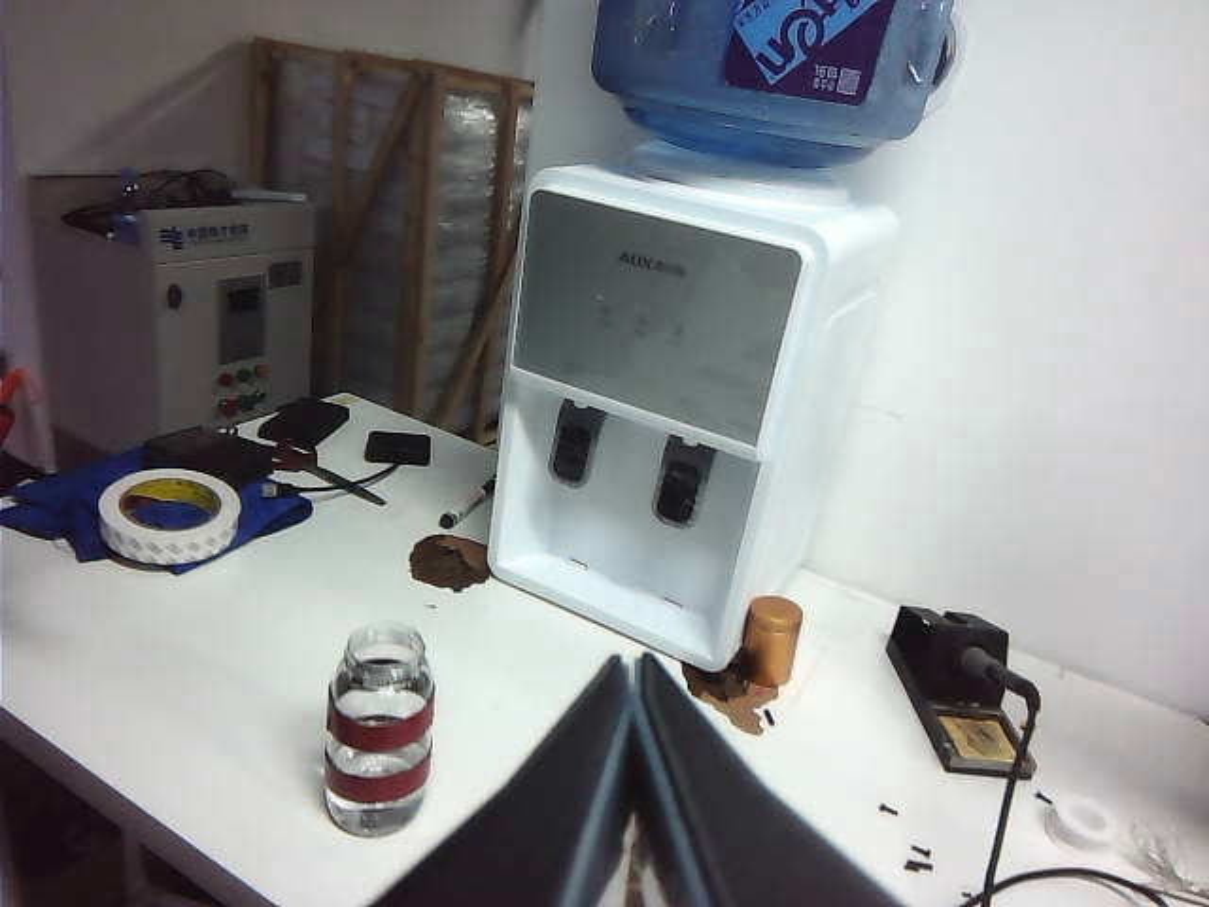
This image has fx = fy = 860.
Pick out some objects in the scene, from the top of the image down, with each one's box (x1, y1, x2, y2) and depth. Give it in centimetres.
1. blue water jug: [593, 0, 954, 166], 59.2 cm
2. wooden crate: [251, 38, 533, 440], 223.7 cm
3. white water dispenser: [489, 145, 895, 669], 64.4 cm
4. blue cloth: [0, 450, 314, 563], 79.4 cm
5. white tape roll: [98, 469, 242, 565], 73.0 cm
6. copper cylinder: [744, 595, 803, 686], 72.5 cm
7. black soldering iron stand: [886, 607, 1020, 777], 73.1 cm
8. glass jar: [325, 624, 434, 837], 50.6 cm
9. white tape roll: [1045, 796, 1118, 850], 63.0 cm

